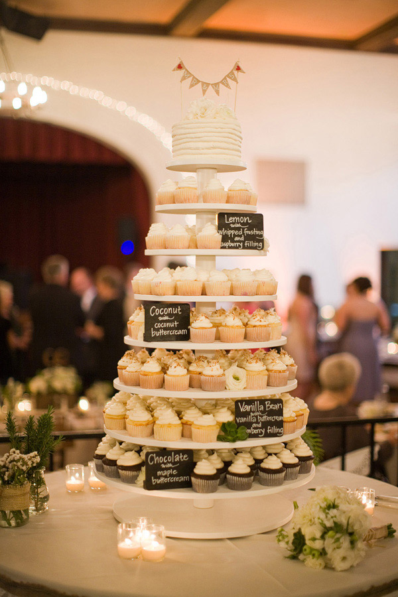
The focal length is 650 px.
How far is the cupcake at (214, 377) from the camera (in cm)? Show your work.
Edge pixels: (213, 360), (213, 391)
True size ≈ 13.5 cm
Apparent size = 391 − 360 = 31 px
Distance from the camera = focal length × true size / apparent size = 650 × 13.5 / 31 = 283.1 cm
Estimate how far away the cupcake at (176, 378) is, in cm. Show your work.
Edge pixels: (176, 361), (176, 391)
True size ≈ 12.6 cm
Apparent size = 391 − 361 = 30 px
Distance from the camera = focal length × true size / apparent size = 650 × 12.6 / 30 = 273.0 cm
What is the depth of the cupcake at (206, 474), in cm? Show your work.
Edge pixels: (204, 459), (204, 493)
True size ≈ 14.0 cm
Apparent size = 493 − 459 = 34 px
Distance from the camera = focal length × true size / apparent size = 650 × 14.0 / 34 = 267.6 cm
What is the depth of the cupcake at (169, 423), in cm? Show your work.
Edge pixels: (167, 409), (167, 441)
True size ≈ 13.8 cm
Apparent size = 441 − 409 = 32 px
Distance from the camera = focal length × true size / apparent size = 650 × 13.8 / 32 = 280.3 cm
